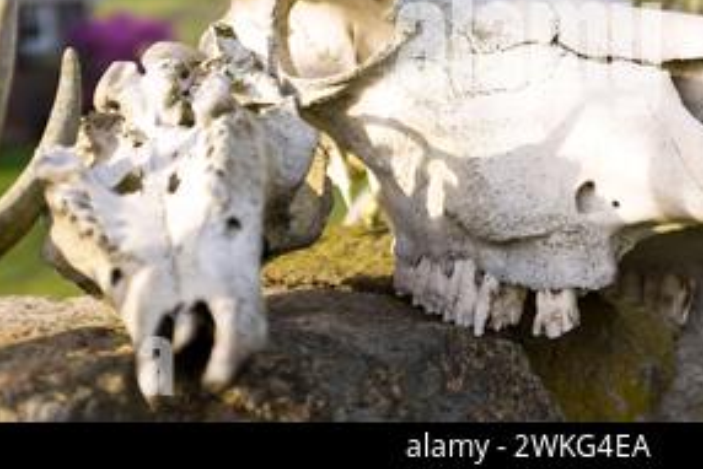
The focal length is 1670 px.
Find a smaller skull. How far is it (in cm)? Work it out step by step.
Pixel: (185, 200)
Endpoints: (161, 391), (215, 28)
Apparent size = √((215 − 161)² + (391 − 28)²) = 367 px
Actual size ≈ 17.0 cm
Depth = focal length × actual size ÷ apparent size = 1670 × 17.0 ÷ 367 = 77.4 cm
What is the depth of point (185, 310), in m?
0.723
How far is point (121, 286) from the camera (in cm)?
74.2
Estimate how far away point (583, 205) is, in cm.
84.9
